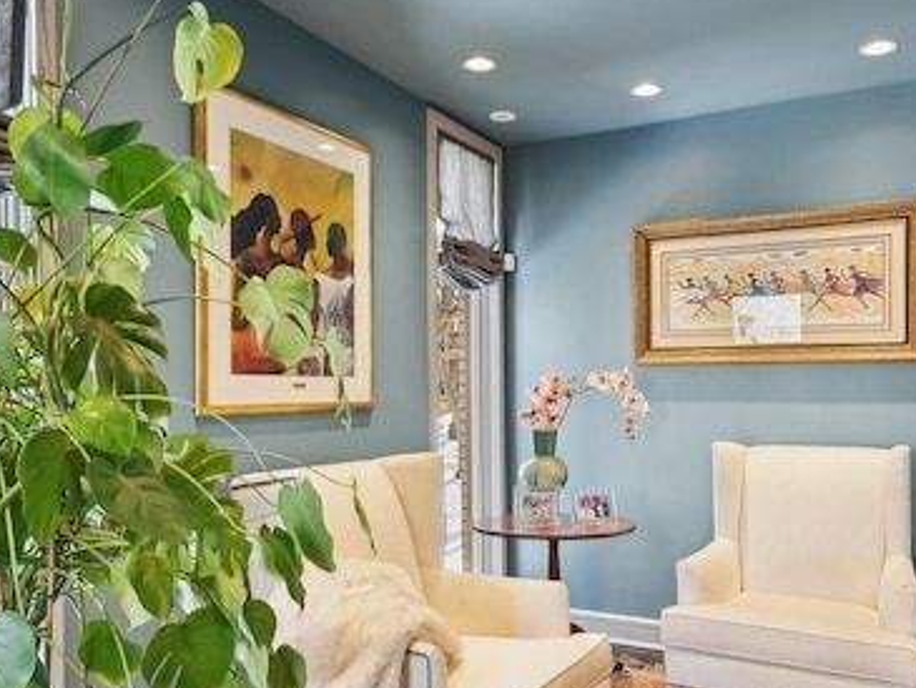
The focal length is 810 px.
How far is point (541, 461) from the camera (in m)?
3.334
